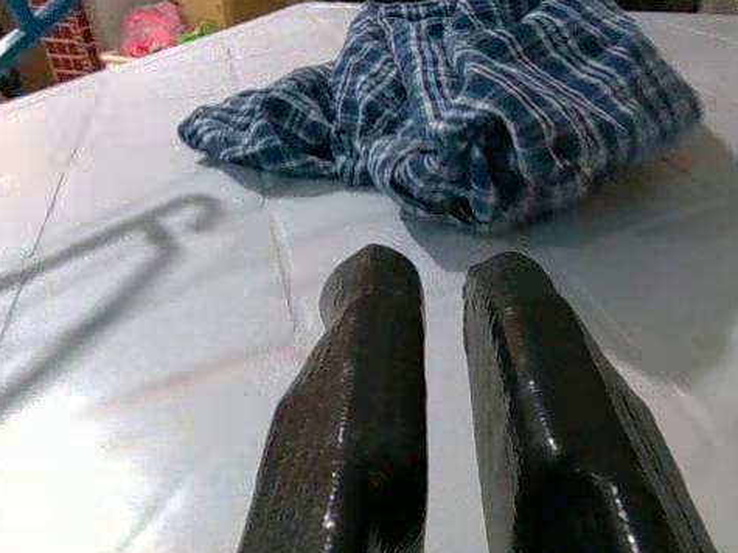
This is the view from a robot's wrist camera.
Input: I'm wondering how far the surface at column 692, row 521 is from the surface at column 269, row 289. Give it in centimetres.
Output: 20.1 centimetres
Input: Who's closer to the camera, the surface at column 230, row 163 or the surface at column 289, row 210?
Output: the surface at column 289, row 210
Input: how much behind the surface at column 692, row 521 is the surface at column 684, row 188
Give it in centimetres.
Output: 24.2 centimetres
